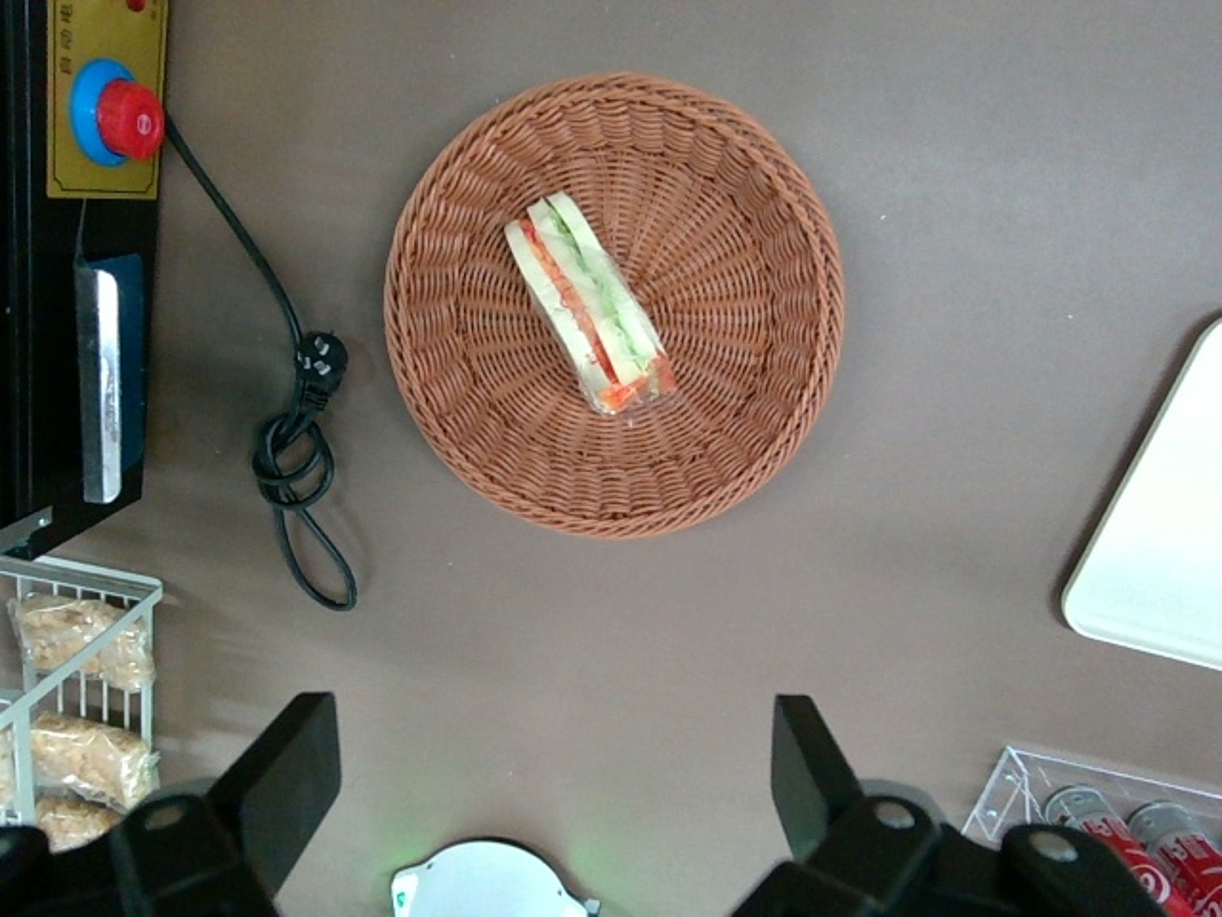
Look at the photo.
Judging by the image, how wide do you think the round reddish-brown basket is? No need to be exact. Somewhere near 29cm.
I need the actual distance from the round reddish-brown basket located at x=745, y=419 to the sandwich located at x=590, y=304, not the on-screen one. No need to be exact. I get 16cm.
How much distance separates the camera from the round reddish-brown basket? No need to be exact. It's 52cm away.
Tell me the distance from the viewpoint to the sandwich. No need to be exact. Depth: 42cm.
